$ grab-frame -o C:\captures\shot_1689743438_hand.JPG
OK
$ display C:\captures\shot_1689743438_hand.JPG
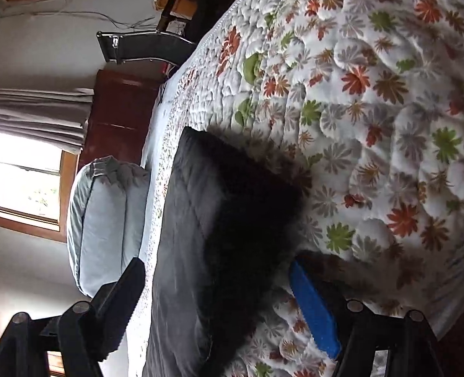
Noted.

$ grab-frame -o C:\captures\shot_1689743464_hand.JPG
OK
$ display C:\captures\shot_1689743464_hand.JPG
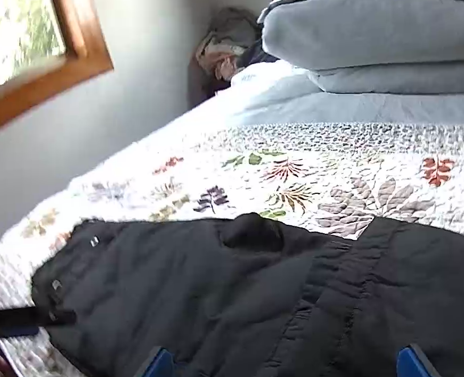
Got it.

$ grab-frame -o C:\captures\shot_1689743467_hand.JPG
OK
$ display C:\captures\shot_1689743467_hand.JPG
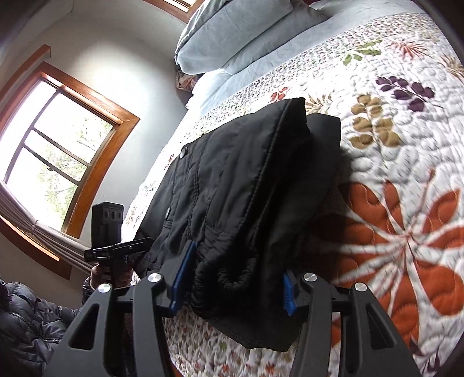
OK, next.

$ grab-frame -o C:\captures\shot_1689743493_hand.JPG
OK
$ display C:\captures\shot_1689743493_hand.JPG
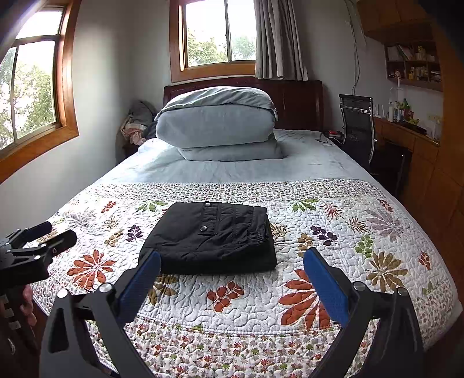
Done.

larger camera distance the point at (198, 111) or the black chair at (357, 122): the black chair at (357, 122)
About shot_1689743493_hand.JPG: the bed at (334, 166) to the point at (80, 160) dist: 1.991 meters
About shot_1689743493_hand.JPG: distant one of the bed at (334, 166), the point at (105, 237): the bed at (334, 166)
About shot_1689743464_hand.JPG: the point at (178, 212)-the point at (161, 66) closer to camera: the point at (178, 212)
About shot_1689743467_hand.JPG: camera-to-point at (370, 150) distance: 0.125 meters
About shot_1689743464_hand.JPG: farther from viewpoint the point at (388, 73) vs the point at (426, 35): the point at (388, 73)
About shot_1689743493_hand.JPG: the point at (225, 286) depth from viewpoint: 0.348 meters
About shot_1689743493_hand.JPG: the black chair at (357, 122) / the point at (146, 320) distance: 1.643 meters
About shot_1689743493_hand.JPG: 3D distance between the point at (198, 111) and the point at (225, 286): 0.903 meters
